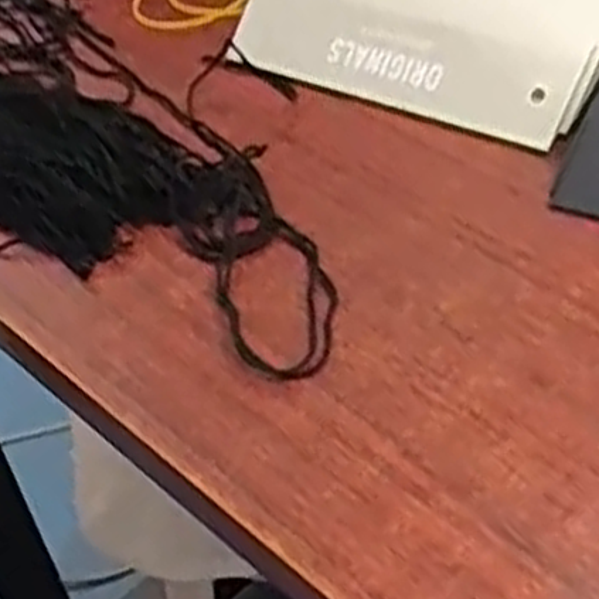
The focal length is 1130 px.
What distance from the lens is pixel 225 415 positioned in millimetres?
300

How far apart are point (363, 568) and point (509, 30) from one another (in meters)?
0.210

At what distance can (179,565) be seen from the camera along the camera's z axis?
2.319ft

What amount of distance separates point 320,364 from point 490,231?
0.075 metres

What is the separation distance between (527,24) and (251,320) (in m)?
0.149

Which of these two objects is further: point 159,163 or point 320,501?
point 159,163

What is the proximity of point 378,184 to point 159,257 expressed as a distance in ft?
0.247

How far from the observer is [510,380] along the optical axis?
30.6 centimetres

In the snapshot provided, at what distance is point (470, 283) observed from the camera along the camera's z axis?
0.335 metres

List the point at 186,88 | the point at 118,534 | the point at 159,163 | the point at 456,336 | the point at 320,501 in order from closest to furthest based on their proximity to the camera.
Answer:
1. the point at 320,501
2. the point at 456,336
3. the point at 159,163
4. the point at 186,88
5. the point at 118,534

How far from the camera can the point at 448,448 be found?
28.9 centimetres

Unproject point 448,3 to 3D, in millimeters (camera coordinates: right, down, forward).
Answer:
(51, -101, 409)

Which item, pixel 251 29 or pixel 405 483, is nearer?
pixel 405 483

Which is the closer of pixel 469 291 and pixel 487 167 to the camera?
pixel 469 291

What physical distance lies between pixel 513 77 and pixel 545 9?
32 mm

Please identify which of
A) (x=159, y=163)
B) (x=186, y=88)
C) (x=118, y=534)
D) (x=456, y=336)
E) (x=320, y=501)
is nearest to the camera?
(x=320, y=501)

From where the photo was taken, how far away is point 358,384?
12.04 inches

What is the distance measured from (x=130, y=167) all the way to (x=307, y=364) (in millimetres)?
100

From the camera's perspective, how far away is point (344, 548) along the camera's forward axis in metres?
0.266

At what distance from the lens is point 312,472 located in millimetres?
283

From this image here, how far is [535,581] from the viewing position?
0.258m

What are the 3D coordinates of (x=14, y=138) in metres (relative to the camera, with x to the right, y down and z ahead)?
(-0.095, -0.054, 0.379)

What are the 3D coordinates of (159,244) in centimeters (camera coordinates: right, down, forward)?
(-4.4, -1.7, 35.4)
